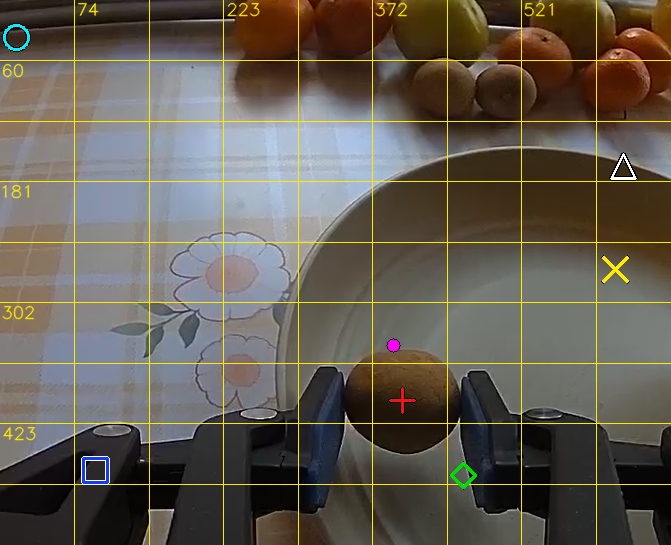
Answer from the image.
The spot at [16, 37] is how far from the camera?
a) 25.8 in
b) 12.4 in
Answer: b) 12.4 in
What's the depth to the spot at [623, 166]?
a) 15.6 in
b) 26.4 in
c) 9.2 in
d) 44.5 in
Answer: c) 9.2 in
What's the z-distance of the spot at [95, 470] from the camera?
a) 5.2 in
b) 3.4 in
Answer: b) 3.4 in
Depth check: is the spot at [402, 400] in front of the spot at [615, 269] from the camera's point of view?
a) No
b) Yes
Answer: b) Yes
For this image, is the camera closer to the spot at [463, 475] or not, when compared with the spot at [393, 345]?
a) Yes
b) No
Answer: a) Yes
